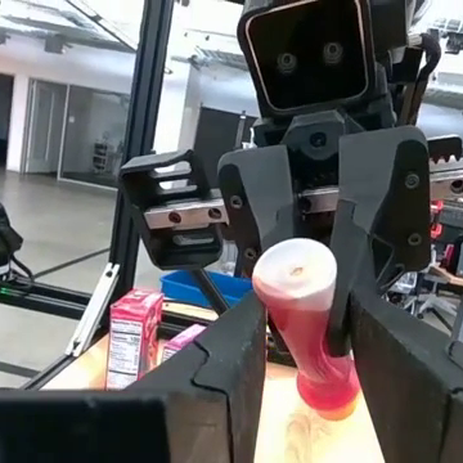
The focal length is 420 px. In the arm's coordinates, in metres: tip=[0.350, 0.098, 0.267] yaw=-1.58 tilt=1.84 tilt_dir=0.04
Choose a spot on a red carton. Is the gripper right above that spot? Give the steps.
Red carton: at (136, 309)
Going straight down, the gripper lands at: (305, 304)
Gap right in the image ≈ -0.140 m
Gap up in the image ≈ 0.359 m
Image right, in the arm's axes = (cos(yaw), sin(yaw)) = (cos(-1.58), sin(-1.58)) = (-0.009, -1.000)
Image up, in the arm's axes = (-sin(yaw), cos(yaw)) = (1.000, -0.009)
Move = gap right * image right + gap up * image up = -0.140 * (-0.009, -1.000) + 0.359 * (1.000, -0.009) = (0.360, 0.137) m
New position = tip + move = (0.350, 0.098) + (0.360, 0.137) = (0.710, 0.235) m
Length of the move = sqrt(0.360^2 + 0.137^2) = 0.385 m
Lined up (within 0.02 m)? 0.385 >= 0.02, so no
